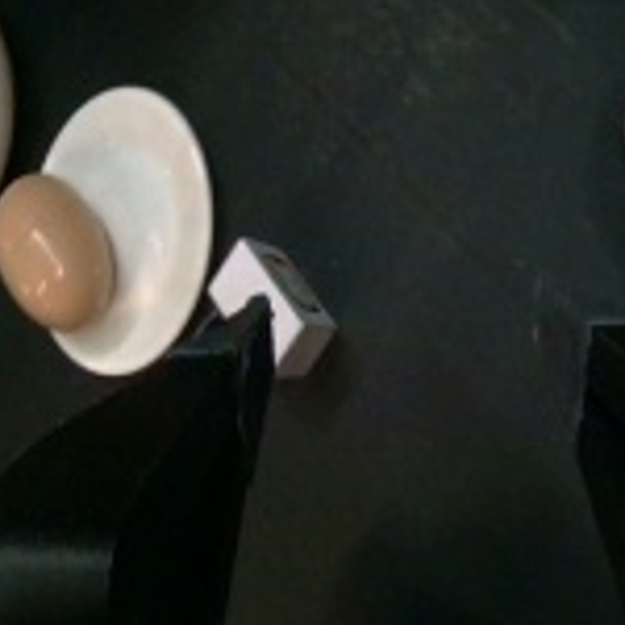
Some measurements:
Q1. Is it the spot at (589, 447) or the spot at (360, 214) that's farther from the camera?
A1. spot at (360, 214)

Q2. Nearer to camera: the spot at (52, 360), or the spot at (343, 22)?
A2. spot at (343, 22)

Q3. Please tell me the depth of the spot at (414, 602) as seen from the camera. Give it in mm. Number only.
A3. 255

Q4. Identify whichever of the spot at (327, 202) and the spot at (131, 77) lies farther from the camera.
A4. spot at (131, 77)

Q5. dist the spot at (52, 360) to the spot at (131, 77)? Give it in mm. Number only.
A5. 115

